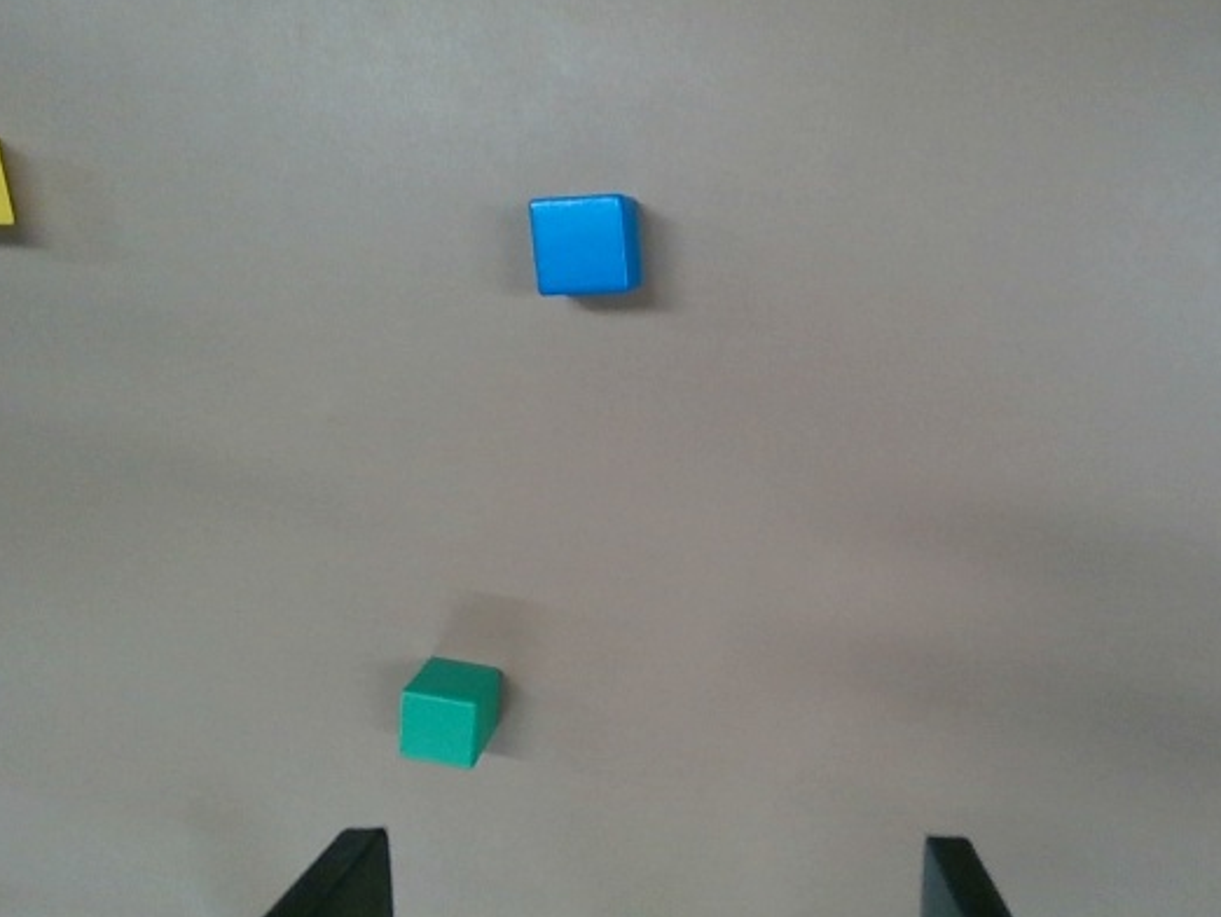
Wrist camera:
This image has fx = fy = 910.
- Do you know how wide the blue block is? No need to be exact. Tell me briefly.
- About 59 mm across.
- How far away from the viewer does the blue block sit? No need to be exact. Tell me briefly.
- Depth: 477 mm.
